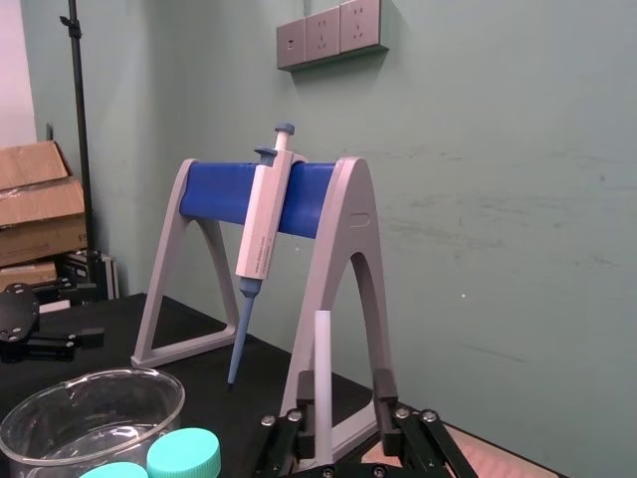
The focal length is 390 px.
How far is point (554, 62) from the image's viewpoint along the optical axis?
547 millimetres

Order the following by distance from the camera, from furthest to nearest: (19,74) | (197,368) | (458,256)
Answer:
(19,74)
(458,256)
(197,368)

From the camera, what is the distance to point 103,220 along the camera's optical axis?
168.5cm

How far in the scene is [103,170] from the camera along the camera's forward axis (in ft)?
5.318

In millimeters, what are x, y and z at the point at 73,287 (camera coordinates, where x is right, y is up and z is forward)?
(-267, -45, 417)

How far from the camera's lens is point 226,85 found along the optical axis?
1026mm

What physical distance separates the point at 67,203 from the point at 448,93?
1.571m

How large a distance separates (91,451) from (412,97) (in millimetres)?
670

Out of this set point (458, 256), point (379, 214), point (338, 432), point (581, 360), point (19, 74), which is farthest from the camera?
point (19, 74)

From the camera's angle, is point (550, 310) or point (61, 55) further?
point (61, 55)

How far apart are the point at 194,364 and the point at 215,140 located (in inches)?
28.66

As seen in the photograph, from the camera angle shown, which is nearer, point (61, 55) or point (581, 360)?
point (581, 360)

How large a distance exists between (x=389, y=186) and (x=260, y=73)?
451 mm

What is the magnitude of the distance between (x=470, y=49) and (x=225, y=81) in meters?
0.647

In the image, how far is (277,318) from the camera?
0.983m

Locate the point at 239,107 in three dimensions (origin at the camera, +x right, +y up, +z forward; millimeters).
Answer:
(-212, 354, 1001)

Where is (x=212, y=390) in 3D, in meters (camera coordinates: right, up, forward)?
(-0.132, -0.174, 0.468)

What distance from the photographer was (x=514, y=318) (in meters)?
0.622

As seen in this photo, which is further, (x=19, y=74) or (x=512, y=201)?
(x=19, y=74)

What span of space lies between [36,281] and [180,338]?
50.06 inches

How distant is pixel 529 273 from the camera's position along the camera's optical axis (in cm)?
60.0

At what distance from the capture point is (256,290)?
360 mm

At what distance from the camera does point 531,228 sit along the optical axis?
1.939ft
